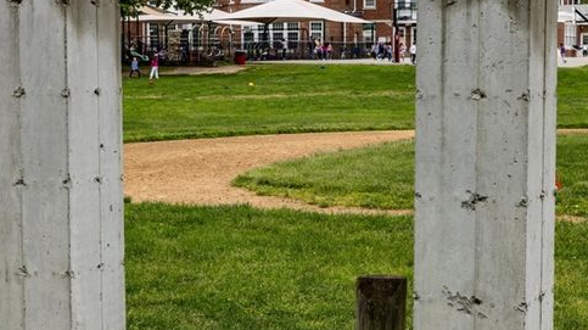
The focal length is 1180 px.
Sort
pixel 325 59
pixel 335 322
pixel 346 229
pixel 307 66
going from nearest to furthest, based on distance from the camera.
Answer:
pixel 335 322
pixel 346 229
pixel 307 66
pixel 325 59

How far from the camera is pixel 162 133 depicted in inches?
829

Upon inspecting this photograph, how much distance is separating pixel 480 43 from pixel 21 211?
7.13 ft

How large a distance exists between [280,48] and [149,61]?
9.32 m

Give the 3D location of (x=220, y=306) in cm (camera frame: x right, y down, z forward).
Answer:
(-45, 87, 729)

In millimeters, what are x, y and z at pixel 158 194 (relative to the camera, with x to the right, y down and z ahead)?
(-1470, 318, 12914)

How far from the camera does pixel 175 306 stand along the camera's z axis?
288 inches

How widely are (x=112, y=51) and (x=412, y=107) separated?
83.8 ft

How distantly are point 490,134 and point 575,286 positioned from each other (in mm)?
3623

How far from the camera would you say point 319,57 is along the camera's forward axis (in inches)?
2152

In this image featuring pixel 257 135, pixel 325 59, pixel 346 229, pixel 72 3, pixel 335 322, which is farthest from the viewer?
pixel 325 59

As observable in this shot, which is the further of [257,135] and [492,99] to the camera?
[257,135]

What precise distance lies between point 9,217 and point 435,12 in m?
2.12

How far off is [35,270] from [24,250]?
0.10m

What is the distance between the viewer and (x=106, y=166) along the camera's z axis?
534 centimetres

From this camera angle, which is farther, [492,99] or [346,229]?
[346,229]

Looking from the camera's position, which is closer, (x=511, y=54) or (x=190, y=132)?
(x=511, y=54)

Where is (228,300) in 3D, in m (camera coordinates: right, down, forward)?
(-0.41, 0.85, 7.43)

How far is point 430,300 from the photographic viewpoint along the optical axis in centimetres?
454

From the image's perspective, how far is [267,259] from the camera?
8738 mm

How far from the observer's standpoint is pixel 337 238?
9.59 m

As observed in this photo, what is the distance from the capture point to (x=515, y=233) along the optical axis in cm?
435

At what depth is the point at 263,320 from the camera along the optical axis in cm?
694
